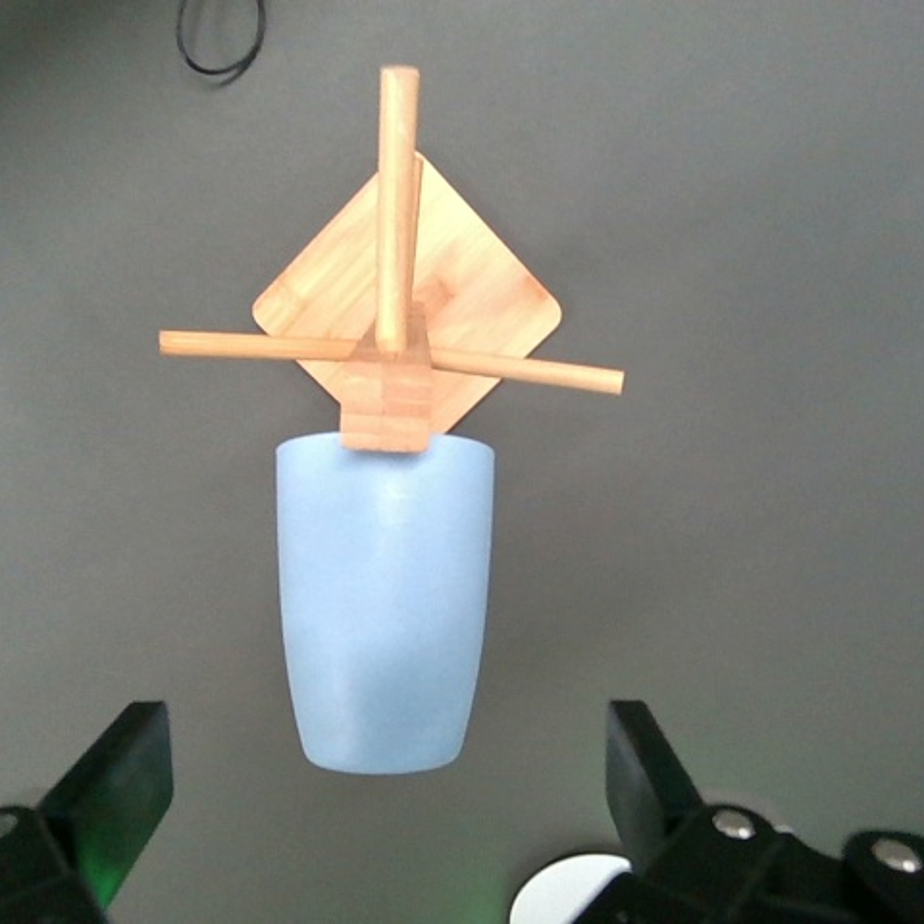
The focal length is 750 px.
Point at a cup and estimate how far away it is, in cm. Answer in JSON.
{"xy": [382, 530], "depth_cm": 23.1}
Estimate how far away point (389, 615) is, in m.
0.23
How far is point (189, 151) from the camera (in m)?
0.50
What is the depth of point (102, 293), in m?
0.52
